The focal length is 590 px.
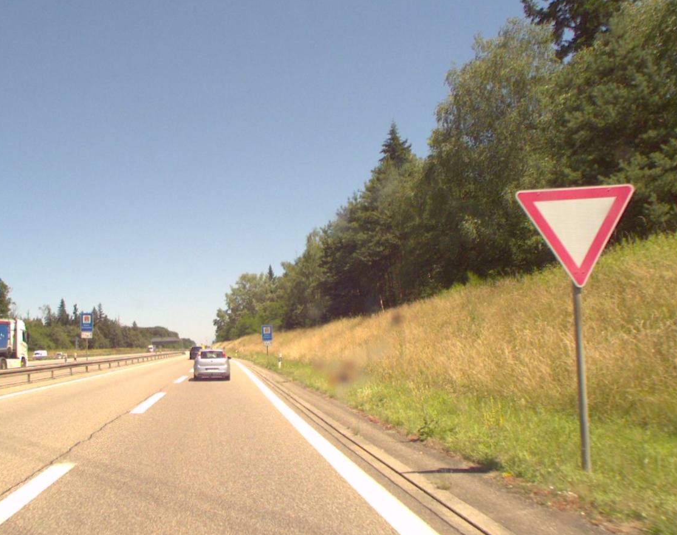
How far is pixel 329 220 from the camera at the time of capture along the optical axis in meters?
75.0

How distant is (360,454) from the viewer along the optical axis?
8.21 meters

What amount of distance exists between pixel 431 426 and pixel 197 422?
15.4 ft

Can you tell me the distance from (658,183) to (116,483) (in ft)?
64.8

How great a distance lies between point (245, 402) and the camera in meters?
15.4

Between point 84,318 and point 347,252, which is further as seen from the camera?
point 347,252

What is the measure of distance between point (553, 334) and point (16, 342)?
34.2 metres

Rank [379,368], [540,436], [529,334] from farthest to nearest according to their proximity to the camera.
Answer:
[379,368] > [529,334] > [540,436]

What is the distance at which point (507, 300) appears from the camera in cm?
2025

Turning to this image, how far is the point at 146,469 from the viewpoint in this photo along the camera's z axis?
6813 millimetres

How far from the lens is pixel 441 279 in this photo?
4038cm

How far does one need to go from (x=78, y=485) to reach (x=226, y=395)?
12.1 metres

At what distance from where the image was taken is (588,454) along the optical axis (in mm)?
7041

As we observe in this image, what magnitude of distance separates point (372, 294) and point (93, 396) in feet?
165

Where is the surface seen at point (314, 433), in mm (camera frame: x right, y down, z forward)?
(-465, 2824, 10107)

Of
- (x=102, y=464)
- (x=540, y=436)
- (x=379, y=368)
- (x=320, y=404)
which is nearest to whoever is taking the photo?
(x=102, y=464)

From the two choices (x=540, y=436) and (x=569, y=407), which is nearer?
(x=540, y=436)

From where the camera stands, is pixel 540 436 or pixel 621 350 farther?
pixel 621 350

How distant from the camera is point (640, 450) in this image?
7.20m

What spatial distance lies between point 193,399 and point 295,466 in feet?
32.1

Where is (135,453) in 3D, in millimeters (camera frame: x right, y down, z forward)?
(-2903, 2610, 7798)

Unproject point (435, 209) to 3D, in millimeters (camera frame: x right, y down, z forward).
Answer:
(5513, -3419, 40153)

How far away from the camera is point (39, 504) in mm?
5116
